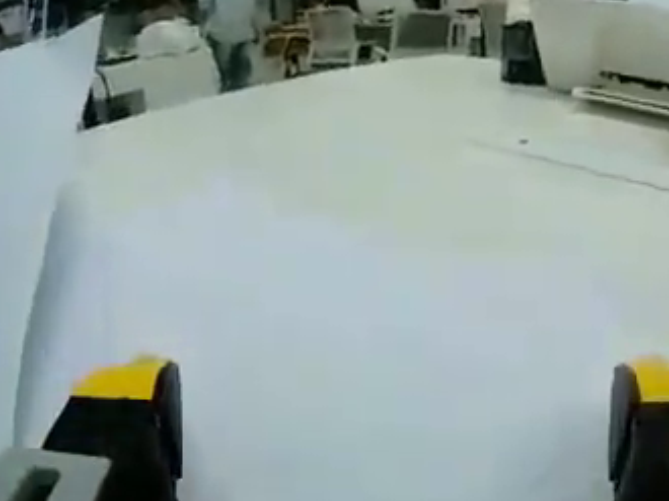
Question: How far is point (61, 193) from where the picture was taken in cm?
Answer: 32.7 cm

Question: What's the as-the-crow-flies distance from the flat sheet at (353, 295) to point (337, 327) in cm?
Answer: 2.2 cm

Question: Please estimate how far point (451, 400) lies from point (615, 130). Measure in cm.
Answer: 38.4 cm

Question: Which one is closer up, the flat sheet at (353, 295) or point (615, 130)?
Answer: the flat sheet at (353, 295)

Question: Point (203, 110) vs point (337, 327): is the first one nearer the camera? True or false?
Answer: false

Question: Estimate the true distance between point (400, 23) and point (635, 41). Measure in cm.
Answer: 231.7 cm

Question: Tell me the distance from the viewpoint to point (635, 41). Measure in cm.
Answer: 41.0 cm

